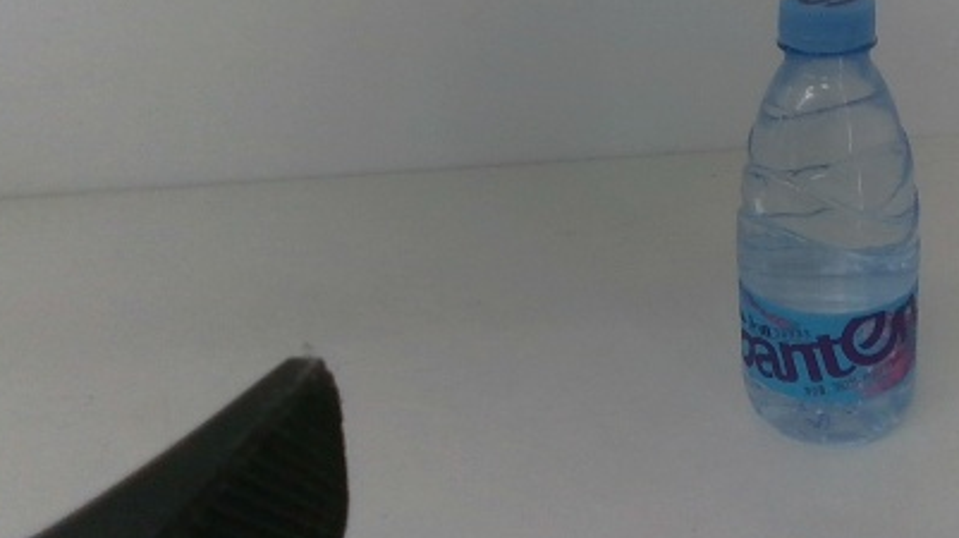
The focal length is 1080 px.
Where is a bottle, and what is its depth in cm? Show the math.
Position in the image: (831, 192)
Endpoints: (737, 216), (917, 216)
Apparent size = 917 - 737 = 180 px
Real size ≈ 6.3 cm
Distance = focal length × real size / apparent size = 1080 × 6.3 / 180 = 37.8 cm
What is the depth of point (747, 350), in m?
0.412
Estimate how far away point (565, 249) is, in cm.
56.5
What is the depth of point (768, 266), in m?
0.385
